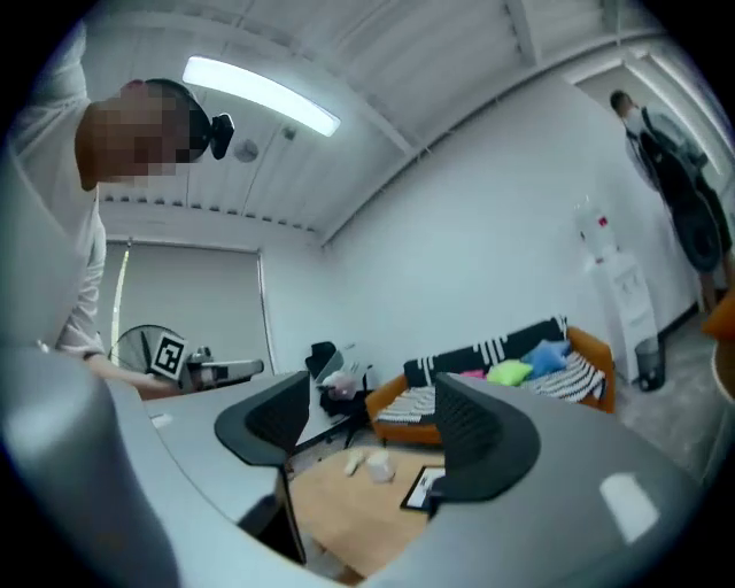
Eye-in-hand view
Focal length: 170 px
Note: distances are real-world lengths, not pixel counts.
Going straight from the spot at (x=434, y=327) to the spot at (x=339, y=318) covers 1.4 metres.
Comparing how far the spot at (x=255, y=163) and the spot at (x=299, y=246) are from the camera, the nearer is the spot at (x=255, y=163).
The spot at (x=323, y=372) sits 1.8 metres from the camera.
